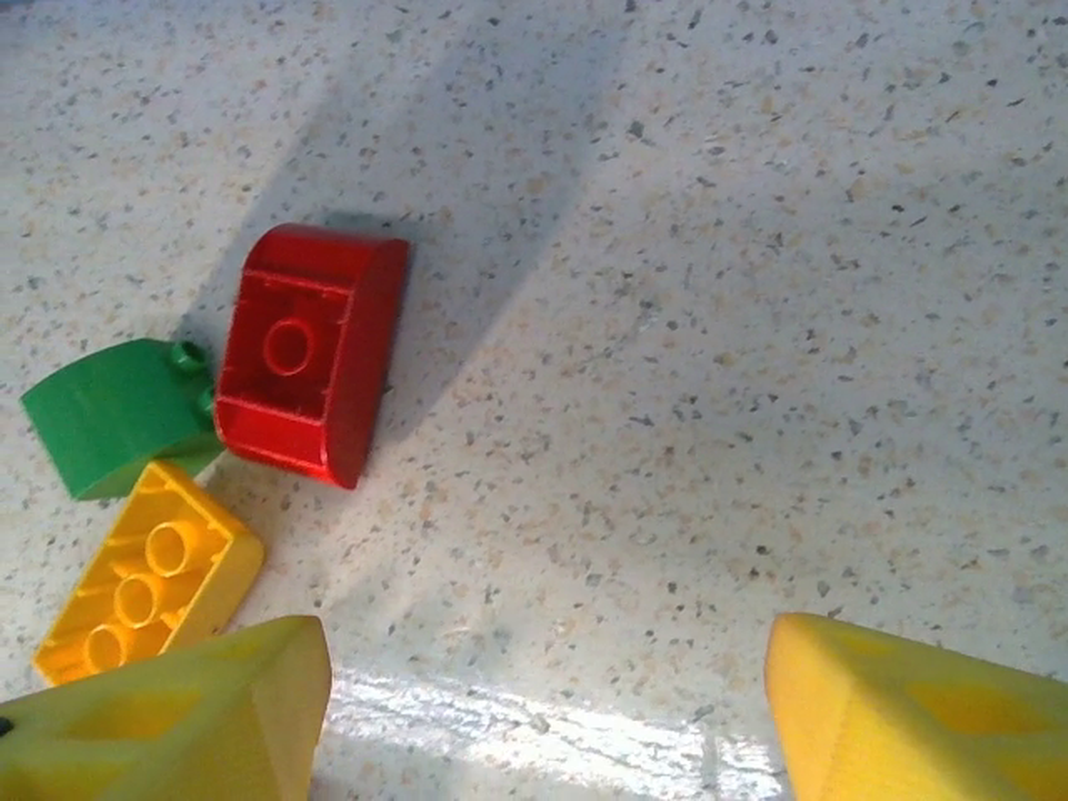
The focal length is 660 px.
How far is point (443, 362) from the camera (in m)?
0.16
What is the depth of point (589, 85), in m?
0.16
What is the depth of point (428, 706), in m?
0.16
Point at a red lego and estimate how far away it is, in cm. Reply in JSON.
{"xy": [306, 362], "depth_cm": 14.9}
